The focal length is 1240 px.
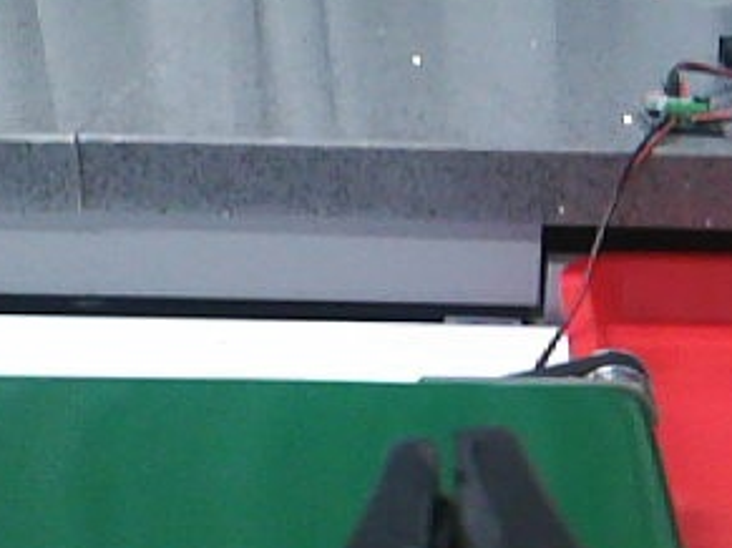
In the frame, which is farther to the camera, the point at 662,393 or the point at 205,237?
the point at 205,237

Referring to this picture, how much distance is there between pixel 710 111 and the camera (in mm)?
597

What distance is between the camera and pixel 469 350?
1.942 feet

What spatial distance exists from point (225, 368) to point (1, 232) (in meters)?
0.141

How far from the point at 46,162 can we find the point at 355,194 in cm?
14.7

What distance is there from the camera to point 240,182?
0.590 meters

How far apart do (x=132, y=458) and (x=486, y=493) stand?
0.298 meters

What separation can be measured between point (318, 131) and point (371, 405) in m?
0.221

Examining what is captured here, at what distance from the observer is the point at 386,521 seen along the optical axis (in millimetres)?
96

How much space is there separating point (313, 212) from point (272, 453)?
0.741 feet

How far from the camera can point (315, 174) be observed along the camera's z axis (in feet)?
1.919

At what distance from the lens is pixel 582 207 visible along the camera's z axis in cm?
57.7

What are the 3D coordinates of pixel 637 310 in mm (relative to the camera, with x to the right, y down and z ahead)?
(133, 18, 603)

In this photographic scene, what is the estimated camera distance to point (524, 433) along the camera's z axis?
1.275 feet

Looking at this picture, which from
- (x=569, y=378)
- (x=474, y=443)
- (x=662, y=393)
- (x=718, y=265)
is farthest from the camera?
(x=718, y=265)

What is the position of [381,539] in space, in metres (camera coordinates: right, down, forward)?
(0.001, 0.020, 0.094)

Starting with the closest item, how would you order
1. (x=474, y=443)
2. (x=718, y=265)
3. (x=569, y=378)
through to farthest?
(x=474, y=443), (x=569, y=378), (x=718, y=265)

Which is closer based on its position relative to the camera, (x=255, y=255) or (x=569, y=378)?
(x=569, y=378)

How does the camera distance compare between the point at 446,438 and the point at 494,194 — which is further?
the point at 494,194

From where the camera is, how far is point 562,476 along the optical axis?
367mm

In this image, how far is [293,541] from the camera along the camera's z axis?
0.344 m

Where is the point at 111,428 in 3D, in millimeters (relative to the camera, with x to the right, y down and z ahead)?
(-79, 48, 399)

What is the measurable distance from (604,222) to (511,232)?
4.8 cm
